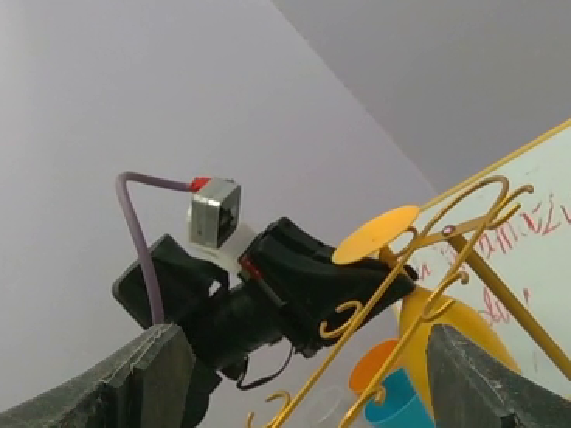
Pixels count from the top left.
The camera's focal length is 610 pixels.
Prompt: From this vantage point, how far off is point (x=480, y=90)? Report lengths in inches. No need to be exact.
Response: ~32 in

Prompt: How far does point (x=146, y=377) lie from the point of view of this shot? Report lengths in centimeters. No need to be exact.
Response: ~12 cm

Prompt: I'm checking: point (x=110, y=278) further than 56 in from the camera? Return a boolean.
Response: False

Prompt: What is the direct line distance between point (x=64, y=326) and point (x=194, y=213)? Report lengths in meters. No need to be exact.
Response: ~0.39 m

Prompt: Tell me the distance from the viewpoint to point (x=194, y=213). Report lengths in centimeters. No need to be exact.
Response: ~46 cm

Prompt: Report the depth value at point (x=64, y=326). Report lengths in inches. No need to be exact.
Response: ~30 in

